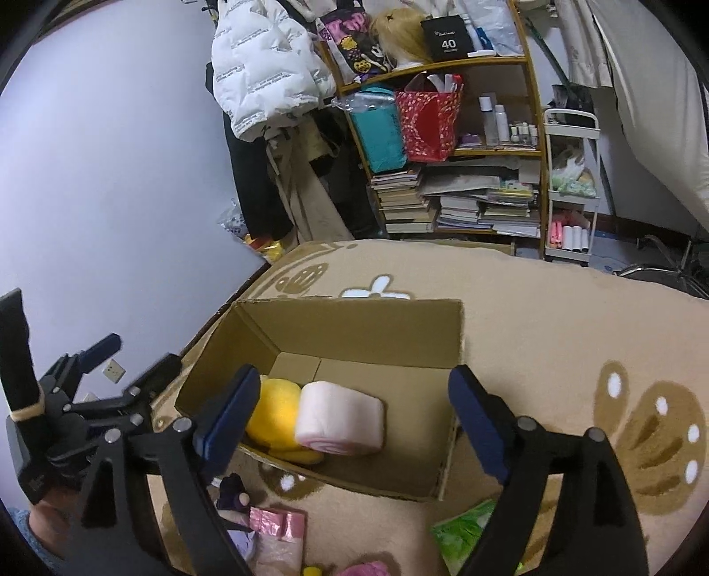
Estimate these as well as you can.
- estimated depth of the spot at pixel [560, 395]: 20.0 cm.
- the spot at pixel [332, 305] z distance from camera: 24.1 cm.
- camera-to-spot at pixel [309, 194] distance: 105.8 cm.
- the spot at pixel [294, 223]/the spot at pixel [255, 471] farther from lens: The spot at pixel [294, 223].
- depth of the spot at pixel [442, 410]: 24.0 cm.
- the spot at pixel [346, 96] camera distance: 79.2 cm.
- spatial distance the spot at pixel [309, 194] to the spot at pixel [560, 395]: 107.0 cm.
